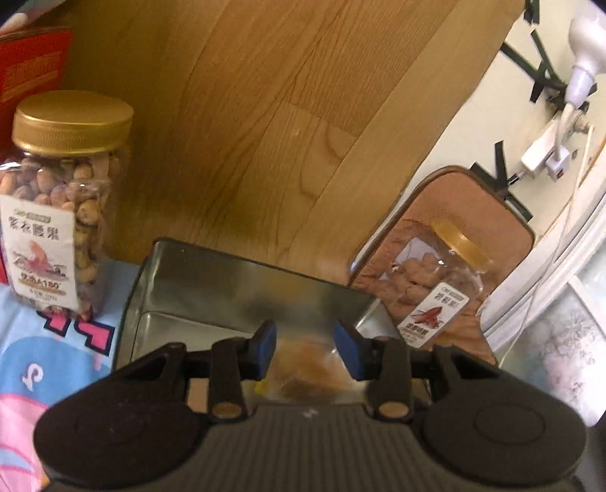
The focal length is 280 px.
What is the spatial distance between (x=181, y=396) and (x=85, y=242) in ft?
0.428

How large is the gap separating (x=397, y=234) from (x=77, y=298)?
34.5 cm

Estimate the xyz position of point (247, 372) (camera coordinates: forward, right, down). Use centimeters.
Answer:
(9.0, -2.1, 3.9)

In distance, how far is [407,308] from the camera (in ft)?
0.978

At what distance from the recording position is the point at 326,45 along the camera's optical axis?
7.67 inches

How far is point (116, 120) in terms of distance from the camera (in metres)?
0.118

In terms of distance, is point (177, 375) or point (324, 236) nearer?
point (177, 375)

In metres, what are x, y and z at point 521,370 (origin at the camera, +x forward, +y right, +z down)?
(0.444, 0.453, 0.236)

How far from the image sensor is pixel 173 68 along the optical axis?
0.591 ft

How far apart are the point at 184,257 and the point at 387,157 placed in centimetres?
23.0

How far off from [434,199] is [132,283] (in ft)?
1.135

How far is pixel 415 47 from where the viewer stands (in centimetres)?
20.2

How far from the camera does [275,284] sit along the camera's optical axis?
0.710ft

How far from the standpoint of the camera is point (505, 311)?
1.655 feet

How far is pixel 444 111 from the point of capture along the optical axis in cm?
25.5

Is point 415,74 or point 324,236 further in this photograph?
point 324,236

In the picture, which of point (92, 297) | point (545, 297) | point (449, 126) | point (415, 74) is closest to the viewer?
point (92, 297)

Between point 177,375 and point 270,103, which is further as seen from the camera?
point 270,103

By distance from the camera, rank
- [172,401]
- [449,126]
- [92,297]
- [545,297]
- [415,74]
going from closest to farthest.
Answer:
[172,401] < [92,297] < [415,74] < [449,126] < [545,297]

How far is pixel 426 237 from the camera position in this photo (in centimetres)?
31.0

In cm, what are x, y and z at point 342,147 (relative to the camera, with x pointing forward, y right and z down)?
(27.1, 3.3, -11.5)

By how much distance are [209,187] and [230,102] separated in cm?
9.0

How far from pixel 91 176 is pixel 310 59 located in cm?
19.7
